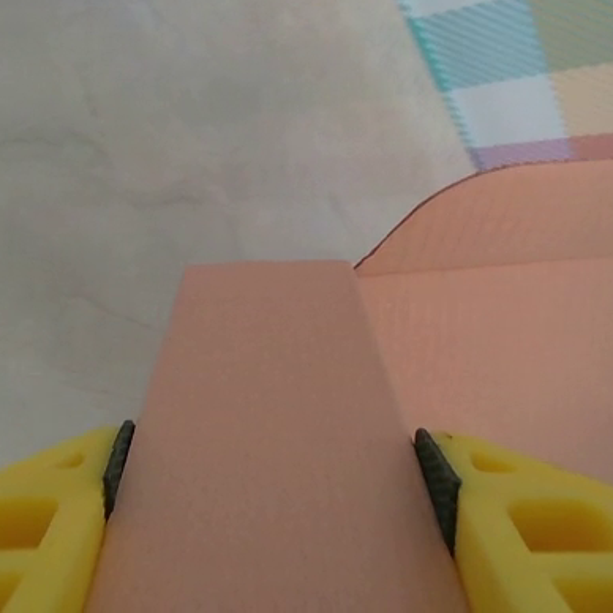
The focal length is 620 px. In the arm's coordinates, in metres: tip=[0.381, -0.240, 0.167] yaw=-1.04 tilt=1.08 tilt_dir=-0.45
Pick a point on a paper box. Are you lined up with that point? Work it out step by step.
Paper box: at (256, 394)
Going straight down, the gripper lands at: (282, 470)
Gap right in the picture ≈ -0.005 m
Gap up in the picture ≈ 0.012 m
Picture right, in the arm's axes = (cos(yaw), sin(yaw)) = (cos(-1.04), sin(-1.04)) = (0.506, -0.862)
Picture up, in the arm's axes = (-sin(yaw), cos(yaw)) = (0.862, 0.506)
Move = gap right * picture right + gap up * picture up = -0.005 * (0.506, -0.862) + 0.012 * (0.862, 0.506) = (0.008, 0.010) m
Target = tip + move = (0.381, -0.240) + (0.008, 0.010) = (0.389, -0.230) m
Length of the move = sqrt(0.008^2 + 0.010^2) = 0.013 m
Lined up (within 0.02 m)? 0.013 < 0.02, so yes
